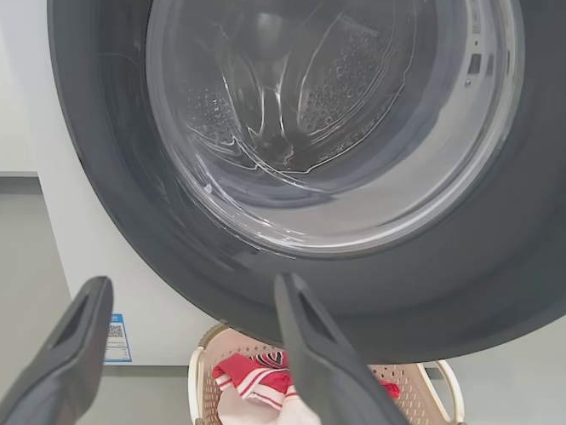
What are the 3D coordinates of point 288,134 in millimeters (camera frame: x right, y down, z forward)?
(4, -75, 412)

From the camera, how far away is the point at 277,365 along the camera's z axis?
477 mm

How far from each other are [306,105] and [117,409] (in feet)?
1.414

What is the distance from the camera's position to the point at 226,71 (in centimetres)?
37.0

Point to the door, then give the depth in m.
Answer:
[102, 129], 0.318 m

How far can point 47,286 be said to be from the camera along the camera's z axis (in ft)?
2.217

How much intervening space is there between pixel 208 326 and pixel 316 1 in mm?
374

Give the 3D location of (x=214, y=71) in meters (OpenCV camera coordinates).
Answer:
(-0.059, -0.126, 0.366)

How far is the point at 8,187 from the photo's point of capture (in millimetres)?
914

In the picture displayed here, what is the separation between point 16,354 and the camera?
21.52 inches

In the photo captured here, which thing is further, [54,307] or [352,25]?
[54,307]

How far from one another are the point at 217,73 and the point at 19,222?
70.7cm

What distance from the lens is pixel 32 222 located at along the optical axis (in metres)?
0.830

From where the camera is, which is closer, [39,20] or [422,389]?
[39,20]

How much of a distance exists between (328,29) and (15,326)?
0.613 m

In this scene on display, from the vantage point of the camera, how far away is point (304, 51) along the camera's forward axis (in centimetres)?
37.2

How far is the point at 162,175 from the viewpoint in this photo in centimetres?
36.7

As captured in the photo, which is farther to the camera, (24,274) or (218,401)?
(24,274)
